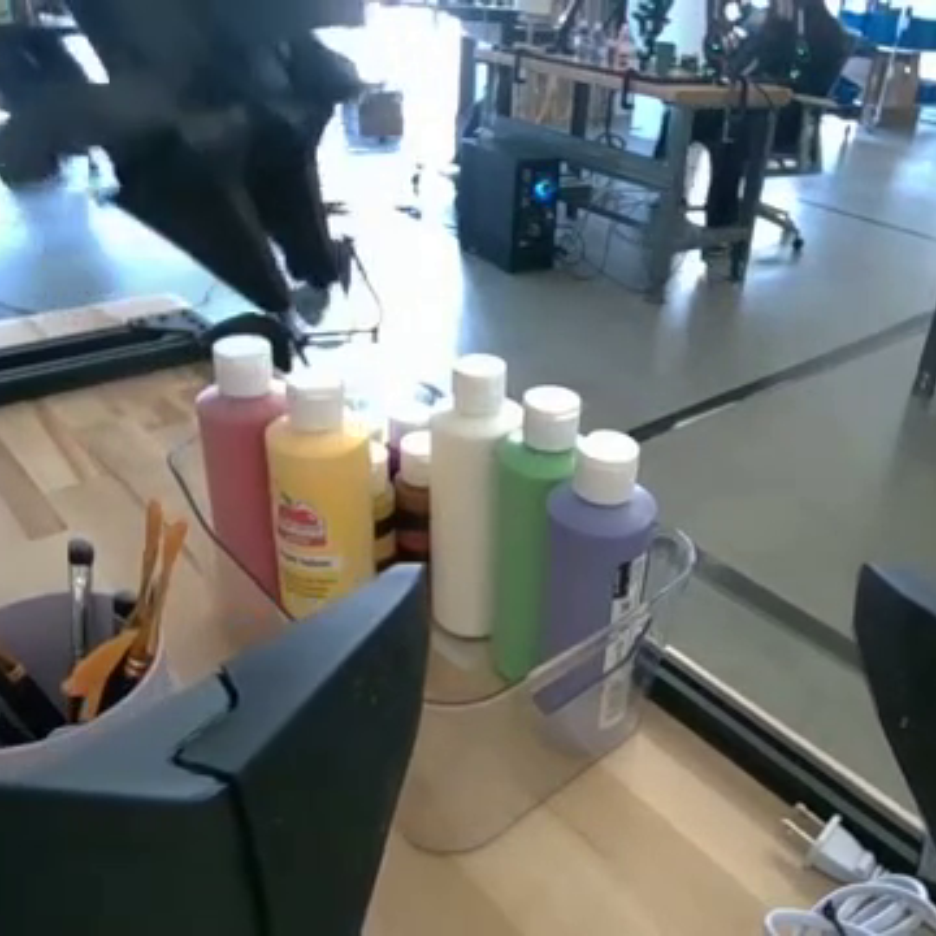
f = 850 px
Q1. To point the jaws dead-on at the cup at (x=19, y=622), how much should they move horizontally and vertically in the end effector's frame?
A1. 21.5 cm to the left, then 10.5 cm down

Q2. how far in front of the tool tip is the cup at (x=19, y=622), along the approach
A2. approximately 16.8 cm

